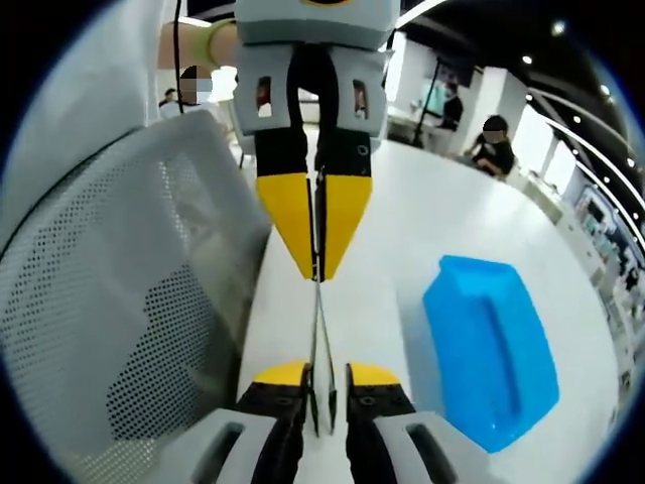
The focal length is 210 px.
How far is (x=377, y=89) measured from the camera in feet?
0.258

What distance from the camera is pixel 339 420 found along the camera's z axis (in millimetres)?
118

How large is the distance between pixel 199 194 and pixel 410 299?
0.229 m

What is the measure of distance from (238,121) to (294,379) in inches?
4.54

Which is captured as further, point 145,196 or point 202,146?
point 202,146

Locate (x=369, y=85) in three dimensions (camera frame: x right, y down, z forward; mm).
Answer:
(22, -86, 78)

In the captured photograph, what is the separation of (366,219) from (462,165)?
2.216ft

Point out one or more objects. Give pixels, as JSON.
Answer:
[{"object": "tweezers", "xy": [318, 293]}]

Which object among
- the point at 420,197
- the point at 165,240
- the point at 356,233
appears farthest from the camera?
the point at 420,197

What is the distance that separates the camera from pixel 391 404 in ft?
0.206

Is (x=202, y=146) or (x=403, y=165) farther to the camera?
(x=403, y=165)

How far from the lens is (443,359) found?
0.146 metres

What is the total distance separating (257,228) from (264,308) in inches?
3.84

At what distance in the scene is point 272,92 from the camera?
0.240 feet

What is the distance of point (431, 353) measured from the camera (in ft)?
0.524

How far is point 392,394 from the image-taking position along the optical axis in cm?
6.9

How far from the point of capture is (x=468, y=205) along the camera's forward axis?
1.268ft

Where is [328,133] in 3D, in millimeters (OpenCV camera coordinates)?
(1, -55, 83)
